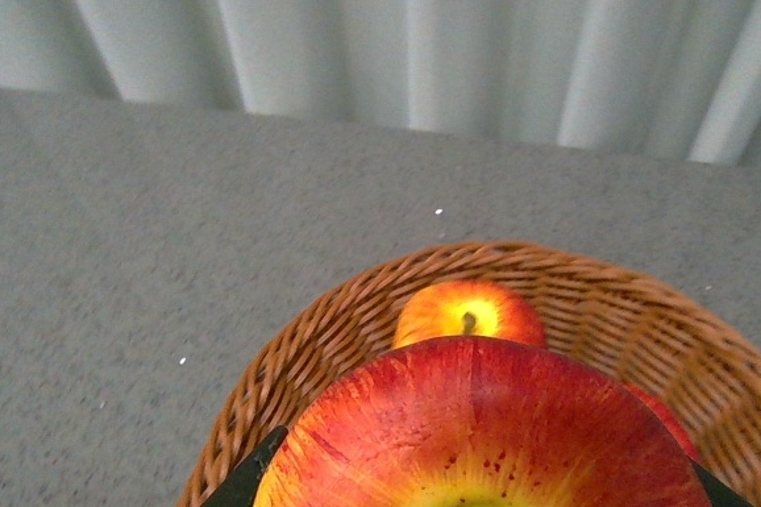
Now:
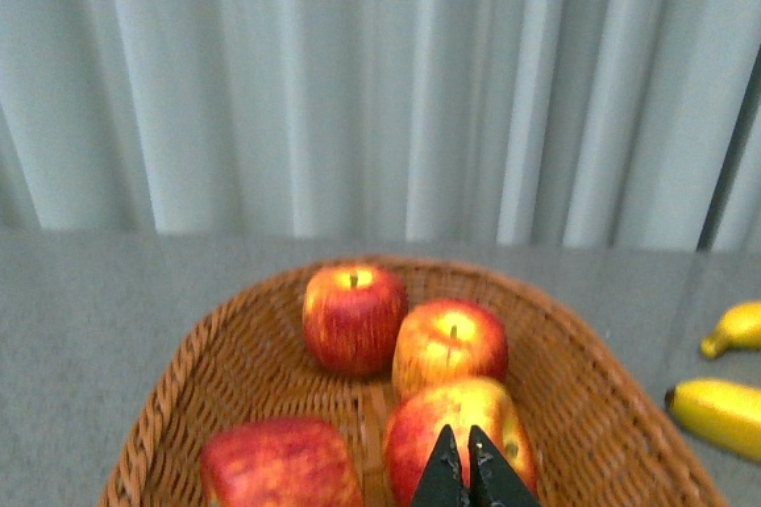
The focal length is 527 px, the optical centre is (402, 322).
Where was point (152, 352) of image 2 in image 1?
[222, 330]
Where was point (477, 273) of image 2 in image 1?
[666, 302]
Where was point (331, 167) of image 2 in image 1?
[465, 38]
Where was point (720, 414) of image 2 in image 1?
out of view
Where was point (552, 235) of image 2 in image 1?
out of view
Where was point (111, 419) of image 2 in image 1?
[168, 441]
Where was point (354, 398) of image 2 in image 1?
hidden
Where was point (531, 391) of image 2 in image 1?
out of view
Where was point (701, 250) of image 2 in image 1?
out of view
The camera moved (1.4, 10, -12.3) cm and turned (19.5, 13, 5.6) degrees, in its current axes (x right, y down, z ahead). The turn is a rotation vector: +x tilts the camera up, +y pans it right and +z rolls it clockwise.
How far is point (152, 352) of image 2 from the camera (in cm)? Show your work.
In image 1: (222, 330)
Lens distortion: small
Corrected for the turn = (222, 330) rotated by (-19.5, -13, -5.6) degrees = (64, 560)
Disparity in y = 560 - 352 = 208 px
Pixels from centre = 560 - 322 = 238 px
Depth = (focal length * move down - pixels from centre * move ahead) / disparity = (527 * 10 - 238 * (-12.3)) / 208 = (5270 - (-2927.4)) / 208 = 8197.4 / 208 = 39.4 cm
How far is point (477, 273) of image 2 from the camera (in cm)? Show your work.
In image 1: (666, 302)
Lens distortion: small
Corrected for the turn = (666, 302) rotated by (-19.5, -13, -5.6) degrees = (541, 461)
Disparity in y = 461 - 273 = 188 px
Pixels from centre = 461 - 322 = 139 px
Depth = (focal length * move down - pixels from centre * move ahead) / disparity = (527 * 10 - 139 * (-12.3)) / 188 = (5270 - (-1709.7)) / 188 = 6979.7 / 188 = 37.1 cm
